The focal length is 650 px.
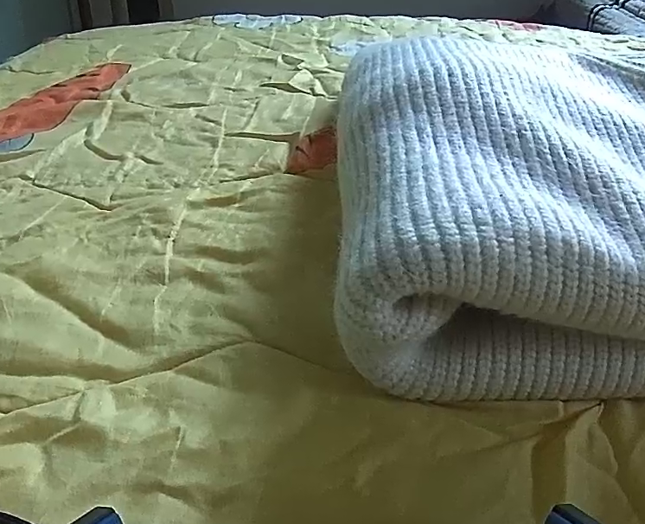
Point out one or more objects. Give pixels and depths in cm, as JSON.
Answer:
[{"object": "cream ribbed knit garment", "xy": [611, 216], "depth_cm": 18.5}, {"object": "yellow bedspread", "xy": [41, 268], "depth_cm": 27.0}]

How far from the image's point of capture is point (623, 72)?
291 millimetres

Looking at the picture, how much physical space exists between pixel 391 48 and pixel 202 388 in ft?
0.603

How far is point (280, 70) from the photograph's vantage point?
514 millimetres

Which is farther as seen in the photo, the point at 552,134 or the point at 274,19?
the point at 274,19

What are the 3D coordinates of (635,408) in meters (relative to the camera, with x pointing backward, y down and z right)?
(-0.189, 0.045, 0.102)

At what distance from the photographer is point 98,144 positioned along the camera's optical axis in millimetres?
399

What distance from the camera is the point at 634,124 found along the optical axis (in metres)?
0.233

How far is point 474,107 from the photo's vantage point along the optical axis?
22.0 centimetres

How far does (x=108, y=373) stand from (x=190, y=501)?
0.067 metres

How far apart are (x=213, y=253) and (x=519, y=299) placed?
0.481ft

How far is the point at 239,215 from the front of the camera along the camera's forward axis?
11.96 inches

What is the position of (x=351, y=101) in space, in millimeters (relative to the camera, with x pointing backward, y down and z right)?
(-263, -67, 12)

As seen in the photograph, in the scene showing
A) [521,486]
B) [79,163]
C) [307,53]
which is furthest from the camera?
[307,53]

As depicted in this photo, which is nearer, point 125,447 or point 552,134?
point 125,447

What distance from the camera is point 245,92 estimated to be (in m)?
0.469

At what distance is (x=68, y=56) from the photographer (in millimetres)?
640

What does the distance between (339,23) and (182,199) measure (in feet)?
1.465
